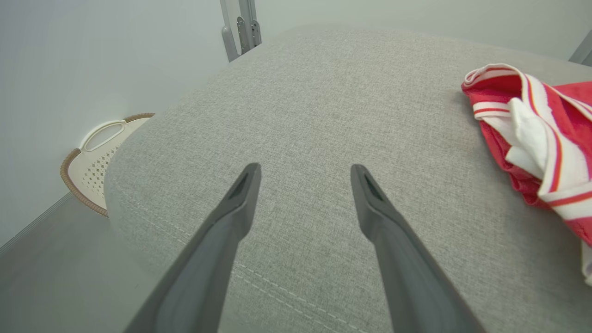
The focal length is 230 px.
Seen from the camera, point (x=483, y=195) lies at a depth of 15.9cm.
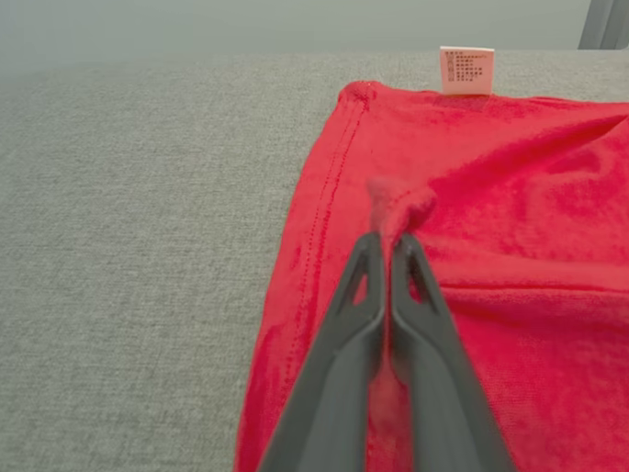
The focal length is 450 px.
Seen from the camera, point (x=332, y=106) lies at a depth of 25.5cm.
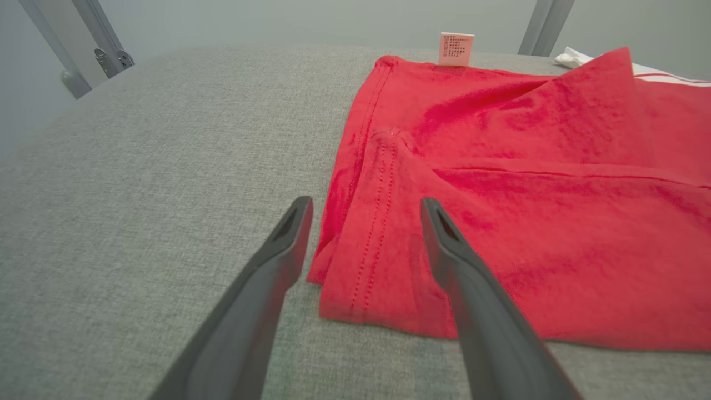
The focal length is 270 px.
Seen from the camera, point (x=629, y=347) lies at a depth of 10.2cm.
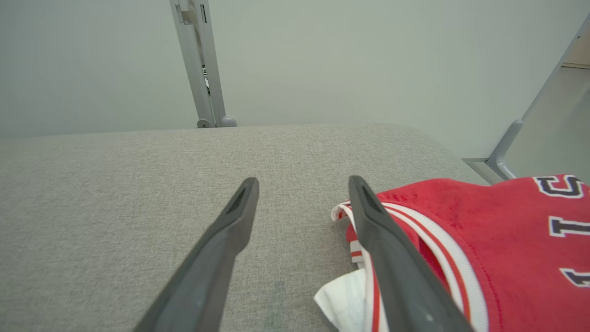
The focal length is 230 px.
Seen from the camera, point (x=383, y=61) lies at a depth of 58.7cm.
